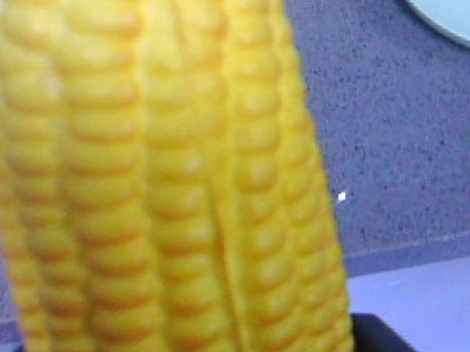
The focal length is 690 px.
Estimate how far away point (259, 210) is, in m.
0.087
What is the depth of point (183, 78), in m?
0.081
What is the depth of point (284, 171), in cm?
8.9
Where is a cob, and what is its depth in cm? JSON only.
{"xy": [151, 157], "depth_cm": 8.1}
